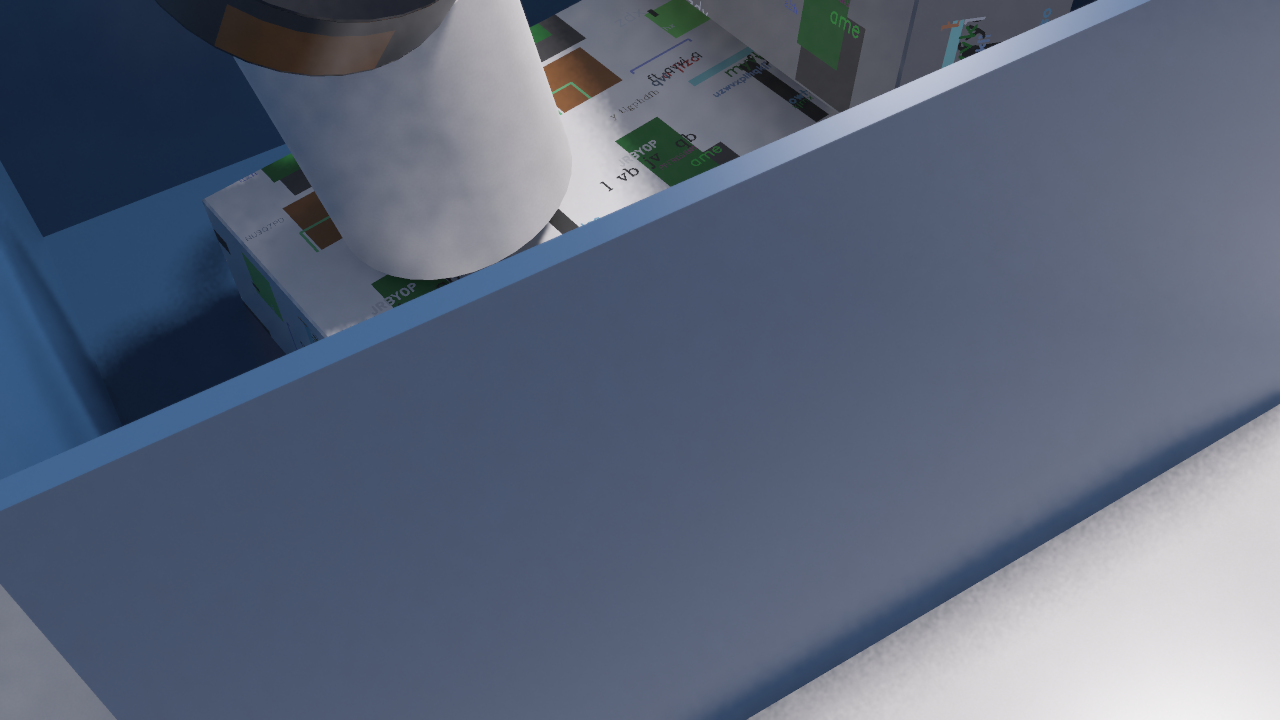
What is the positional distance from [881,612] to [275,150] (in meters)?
0.304

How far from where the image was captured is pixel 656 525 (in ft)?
0.849

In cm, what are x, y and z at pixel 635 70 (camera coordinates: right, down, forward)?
(-0.2, -10.2, 46.0)

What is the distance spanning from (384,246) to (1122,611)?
0.247 metres

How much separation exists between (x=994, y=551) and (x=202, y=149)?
32.9 cm

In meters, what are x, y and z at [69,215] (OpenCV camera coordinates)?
(-0.216, -0.055, 0.491)

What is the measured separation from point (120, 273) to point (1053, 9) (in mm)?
336

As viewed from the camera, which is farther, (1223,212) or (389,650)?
(1223,212)

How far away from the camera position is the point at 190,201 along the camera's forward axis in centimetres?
50.2

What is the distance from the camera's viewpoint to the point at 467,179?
36.5 centimetres

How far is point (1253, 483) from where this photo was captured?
1.369ft

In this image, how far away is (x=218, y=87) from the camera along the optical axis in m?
0.487

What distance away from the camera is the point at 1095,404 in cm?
34.3

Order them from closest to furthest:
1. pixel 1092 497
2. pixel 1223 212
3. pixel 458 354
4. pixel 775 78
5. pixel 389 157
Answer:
pixel 458 354
pixel 1223 212
pixel 389 157
pixel 1092 497
pixel 775 78

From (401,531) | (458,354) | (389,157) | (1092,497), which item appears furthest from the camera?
(1092,497)

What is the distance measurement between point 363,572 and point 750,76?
0.289 meters

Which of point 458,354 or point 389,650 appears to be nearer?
point 458,354

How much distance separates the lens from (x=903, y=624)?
388 mm

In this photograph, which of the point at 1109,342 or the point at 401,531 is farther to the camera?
the point at 1109,342

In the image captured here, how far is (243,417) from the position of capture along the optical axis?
0.174 meters

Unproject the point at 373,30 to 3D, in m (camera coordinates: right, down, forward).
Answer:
(-0.059, -0.073, 0.290)

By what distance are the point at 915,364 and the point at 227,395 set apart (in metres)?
0.148

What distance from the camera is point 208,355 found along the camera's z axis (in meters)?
0.455
